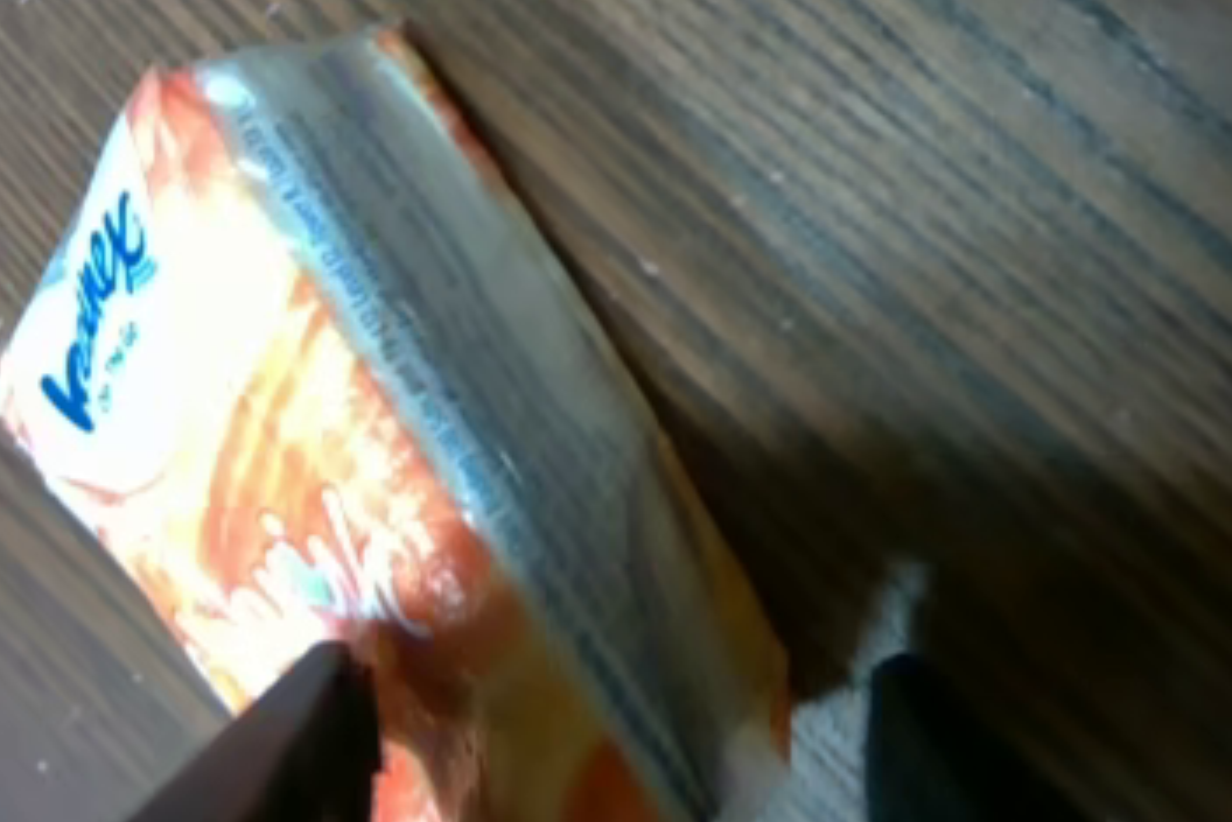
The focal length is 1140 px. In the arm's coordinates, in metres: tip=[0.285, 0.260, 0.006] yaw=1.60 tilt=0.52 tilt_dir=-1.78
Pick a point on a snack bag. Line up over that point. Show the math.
Snack bag: at (320, 404)
Going straight down, the gripper lands at: (646, 709)
Gap right in the picture ≈ -0.019 m
Gap up in the picture ≈ 0.029 m
Picture right, in the arm's axes = (cos(yaw), sin(yaw)) = (cos(1.60), sin(1.60)) = (-0.029, 1.000)
Picture up, in the arm's axes = (-sin(yaw), cos(yaw)) = (-1.000, -0.029)
Move = gap right × picture right + gap up × picture up = -0.019 × (-0.029, 1.000) + 0.029 × (-1.000, -0.029) = (-0.028, -0.020) m
Target = tip + move = (0.285, 0.260) + (-0.028, -0.020) = (0.257, 0.240) m
Length of the move = √((-0.028)² + (-0.020)²) = 0.034 m
Lined up before the move (within 0.02 m)? 0.034 ≥ 0.02, so no
